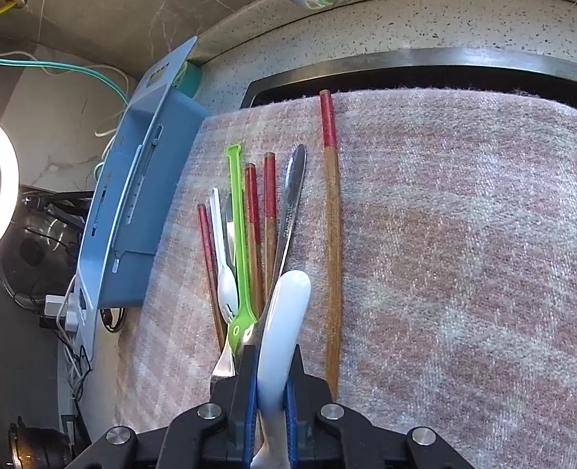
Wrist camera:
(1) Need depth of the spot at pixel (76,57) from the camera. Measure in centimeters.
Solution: Approximately 42.3 centimeters
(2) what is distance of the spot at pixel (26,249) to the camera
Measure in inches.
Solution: Approximately 20.1 inches
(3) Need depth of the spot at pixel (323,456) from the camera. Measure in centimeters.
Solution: Approximately 6.0 centimeters
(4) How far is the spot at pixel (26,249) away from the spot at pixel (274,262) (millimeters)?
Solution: Approximately 710 millimeters
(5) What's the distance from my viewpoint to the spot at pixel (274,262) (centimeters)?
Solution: Approximately 17.0 centimeters
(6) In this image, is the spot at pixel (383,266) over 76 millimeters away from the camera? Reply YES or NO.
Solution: YES
